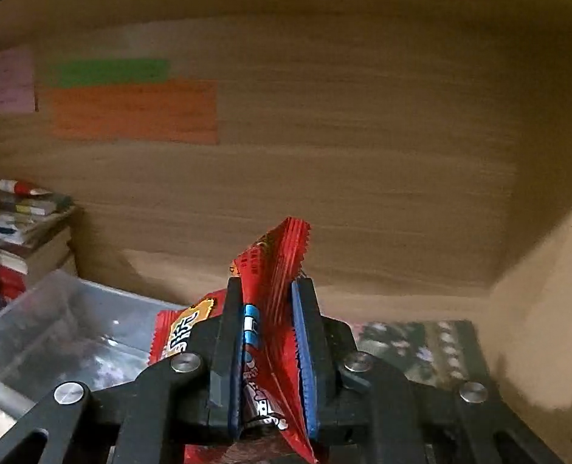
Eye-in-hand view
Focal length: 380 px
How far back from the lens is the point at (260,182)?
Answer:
approx. 377 millimeters
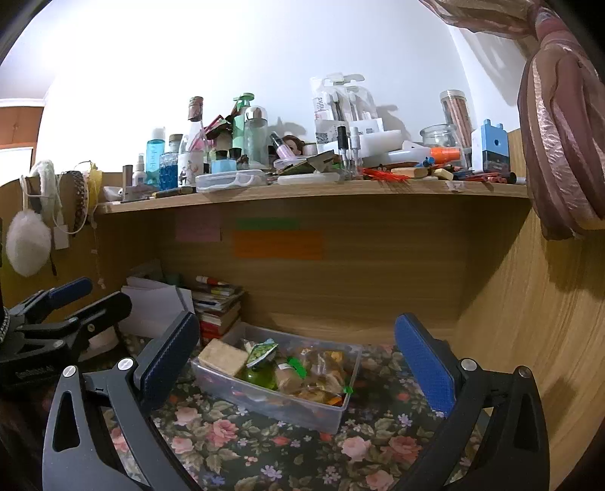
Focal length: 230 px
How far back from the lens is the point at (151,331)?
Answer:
approx. 449 millimeters
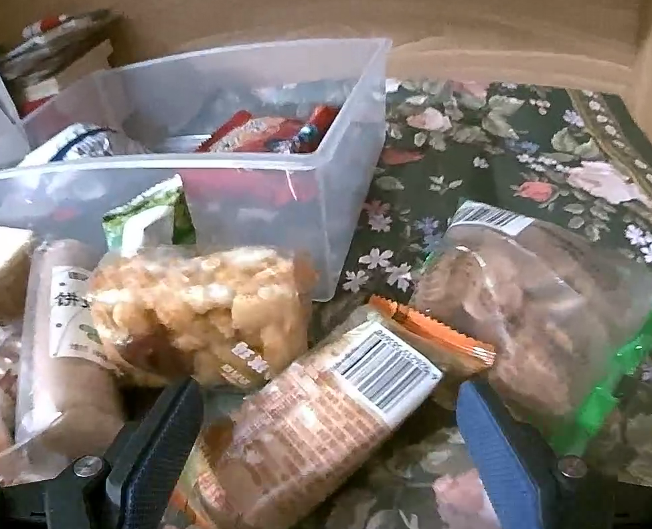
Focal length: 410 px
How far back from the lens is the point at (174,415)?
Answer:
approx. 88 millimeters
